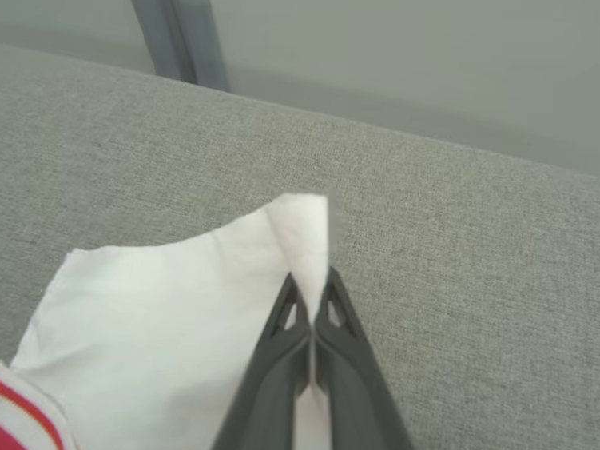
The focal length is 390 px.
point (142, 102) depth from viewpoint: 9 in
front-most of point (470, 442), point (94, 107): point (470, 442)
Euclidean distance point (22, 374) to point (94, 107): 6 in
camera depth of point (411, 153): 8 in
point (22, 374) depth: 5 in
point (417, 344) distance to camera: 6 in
